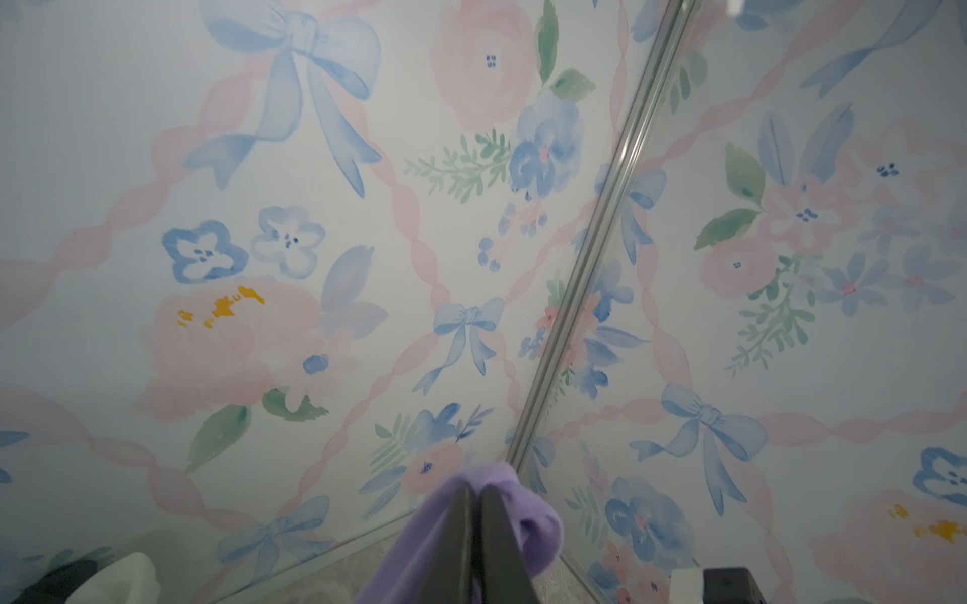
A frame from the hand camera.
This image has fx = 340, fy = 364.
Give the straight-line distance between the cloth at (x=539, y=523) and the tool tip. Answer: Something like 0.024 m.
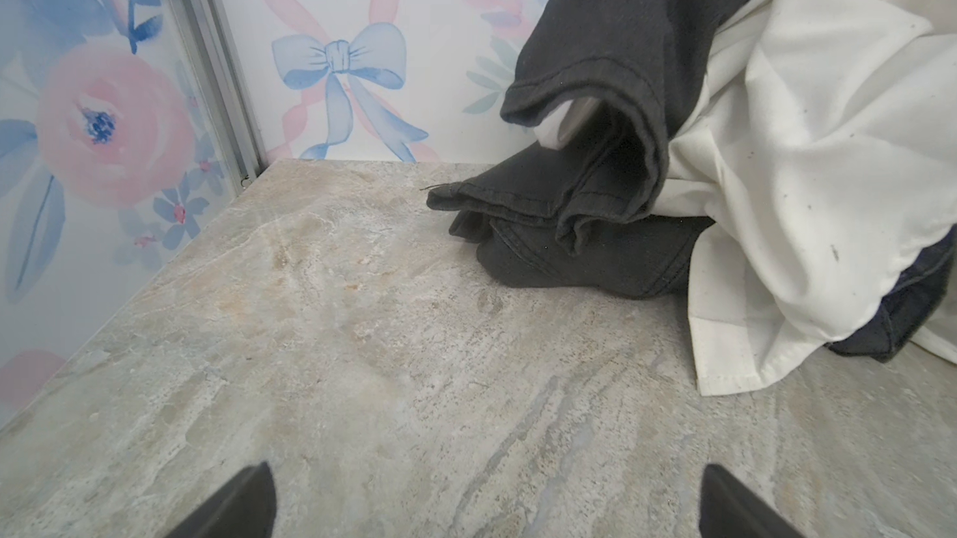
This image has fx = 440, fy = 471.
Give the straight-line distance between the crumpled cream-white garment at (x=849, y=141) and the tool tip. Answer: Something like 0.182 m.
